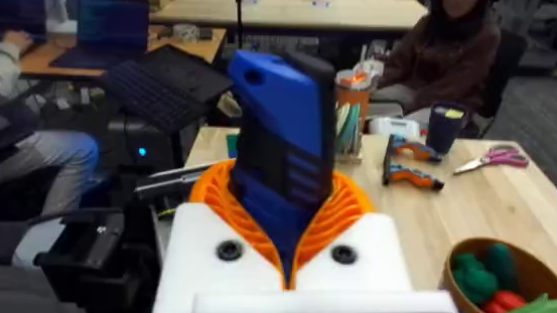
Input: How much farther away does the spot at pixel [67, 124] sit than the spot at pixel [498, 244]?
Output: 2.255 metres
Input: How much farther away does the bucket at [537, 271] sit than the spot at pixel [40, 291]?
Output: 0.120 metres
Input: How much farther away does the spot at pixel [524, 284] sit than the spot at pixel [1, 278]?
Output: 0.139 metres
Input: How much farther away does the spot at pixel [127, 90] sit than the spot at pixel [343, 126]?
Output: 0.330 metres
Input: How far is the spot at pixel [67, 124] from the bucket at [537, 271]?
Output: 2.982 metres
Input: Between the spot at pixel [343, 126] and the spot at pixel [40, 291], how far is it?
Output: 0.597 metres
